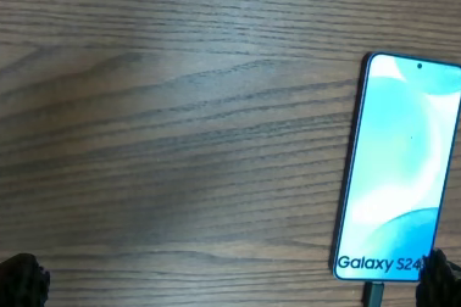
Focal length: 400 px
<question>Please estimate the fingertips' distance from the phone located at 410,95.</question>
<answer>21.5 centimetres.</answer>
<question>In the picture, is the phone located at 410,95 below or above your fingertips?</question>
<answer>Above.</answer>
